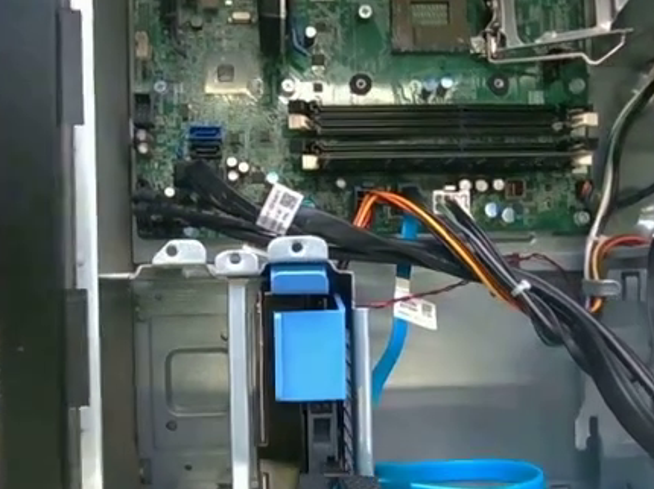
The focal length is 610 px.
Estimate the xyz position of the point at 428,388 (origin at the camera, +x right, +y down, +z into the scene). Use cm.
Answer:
(5.6, 8.1, 33.7)

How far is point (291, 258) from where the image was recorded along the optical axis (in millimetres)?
173

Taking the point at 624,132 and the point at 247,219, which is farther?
the point at 624,132

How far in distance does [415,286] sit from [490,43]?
144 mm

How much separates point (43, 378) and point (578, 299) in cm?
27.7

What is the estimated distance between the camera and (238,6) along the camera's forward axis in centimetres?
32.1

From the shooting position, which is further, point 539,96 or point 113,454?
point 539,96

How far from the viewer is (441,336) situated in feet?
1.12

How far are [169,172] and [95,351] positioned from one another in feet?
0.54

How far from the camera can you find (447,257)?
0.28 m

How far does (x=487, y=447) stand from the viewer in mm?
338

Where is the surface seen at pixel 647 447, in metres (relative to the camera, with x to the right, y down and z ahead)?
(0.116, 0.074, 0.220)

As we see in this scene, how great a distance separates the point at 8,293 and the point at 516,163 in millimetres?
254

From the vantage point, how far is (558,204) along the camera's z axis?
0.33 m

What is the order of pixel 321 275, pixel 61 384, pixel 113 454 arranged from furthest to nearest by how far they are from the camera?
pixel 113 454 > pixel 321 275 > pixel 61 384

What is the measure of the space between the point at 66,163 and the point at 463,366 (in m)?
0.25

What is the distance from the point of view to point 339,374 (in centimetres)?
17.4

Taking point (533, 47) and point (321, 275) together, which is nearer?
point (321, 275)

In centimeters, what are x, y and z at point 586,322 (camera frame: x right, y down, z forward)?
(10.8, 3.3, 25.6)

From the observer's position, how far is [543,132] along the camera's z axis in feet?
1.07

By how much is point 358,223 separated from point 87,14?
150 millimetres

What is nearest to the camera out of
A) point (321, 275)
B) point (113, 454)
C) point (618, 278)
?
point (321, 275)

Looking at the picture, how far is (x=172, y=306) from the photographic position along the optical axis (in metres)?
0.32
